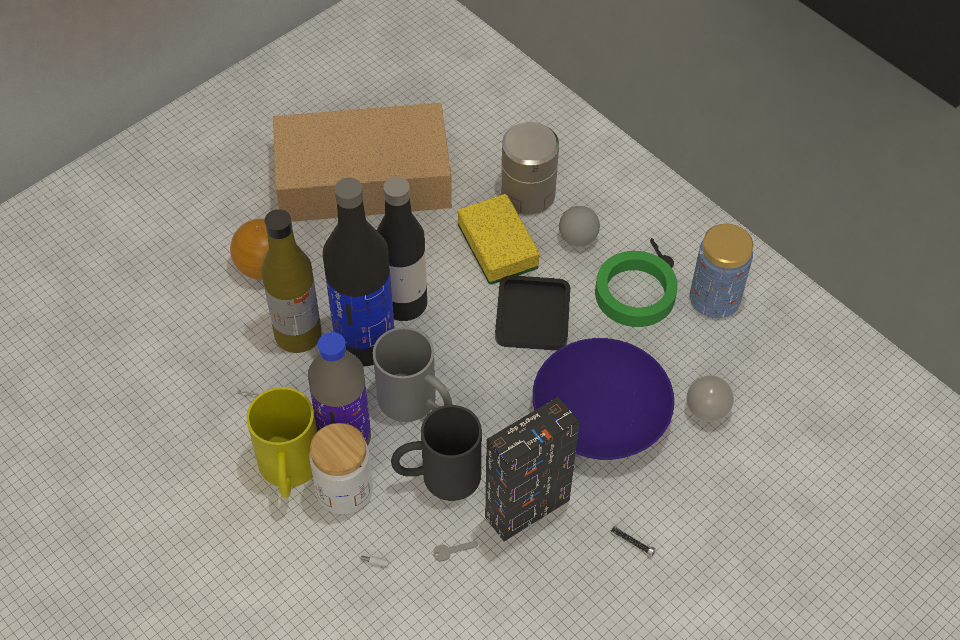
### Depth of the jar at column 721, row 271 from the viewer?
1.74 m or so.

### What's the camera's distance to the bottle at column 338, row 386?
Its depth is about 1.59 m.

### Does point column 524, row 406 sit beyond the 4 m mark from the camera?
No.

### If I'm looking through this camera, how far away is the mug at column 282, row 424?
The depth is 1.71 m.

### Quick one: depth of the ball at column 579, row 226?
1.85 m, roughly.

### Point column 14, row 582 or point column 202, row 62: which one is farther away from the camera?
The farther one is point column 202, row 62.

### Does the gap between the lens and point column 294, row 405 exceed 3 m?
No.

